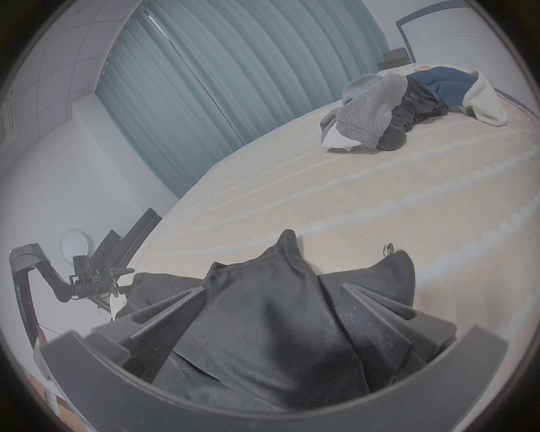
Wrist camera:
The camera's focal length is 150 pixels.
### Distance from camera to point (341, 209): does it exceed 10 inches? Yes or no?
No.

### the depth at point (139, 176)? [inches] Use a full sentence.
The distance between the lens and point (139, 176) is 70 inches.

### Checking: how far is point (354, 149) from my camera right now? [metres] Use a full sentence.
In this image, the depth of point (354, 149) is roughly 0.24 metres.

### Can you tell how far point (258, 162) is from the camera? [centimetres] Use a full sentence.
Seen from the camera, point (258, 162) lies at a depth of 50 centimetres.

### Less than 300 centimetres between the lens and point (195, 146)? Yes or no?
Yes.

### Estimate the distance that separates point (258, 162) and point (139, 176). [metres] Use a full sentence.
Point (258, 162) and point (139, 176) sit about 2.41 metres from each other.

